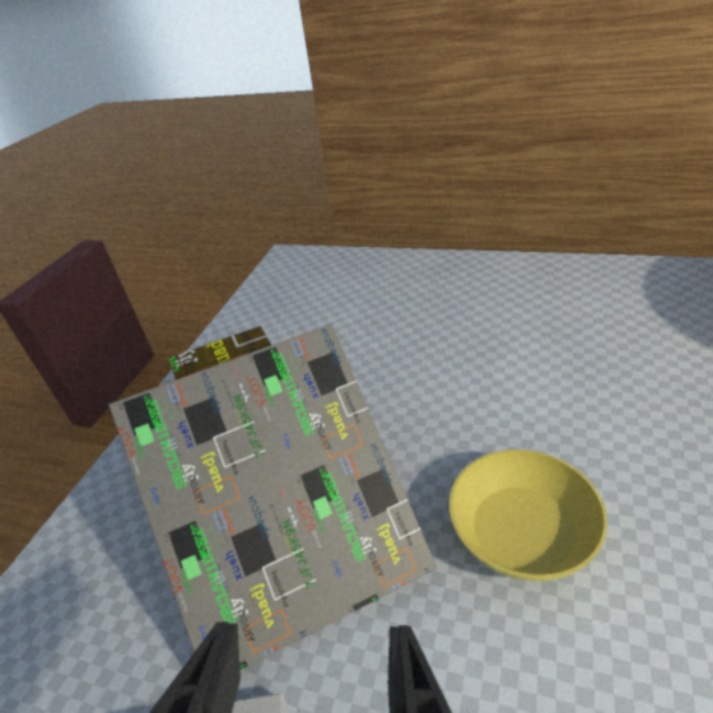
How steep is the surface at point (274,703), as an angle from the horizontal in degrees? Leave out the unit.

3

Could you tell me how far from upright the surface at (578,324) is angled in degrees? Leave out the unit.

90

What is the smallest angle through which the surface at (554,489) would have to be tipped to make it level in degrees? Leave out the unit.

48

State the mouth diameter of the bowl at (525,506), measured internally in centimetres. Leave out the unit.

8

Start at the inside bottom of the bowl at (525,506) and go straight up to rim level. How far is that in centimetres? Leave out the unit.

2

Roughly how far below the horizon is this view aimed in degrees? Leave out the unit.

38

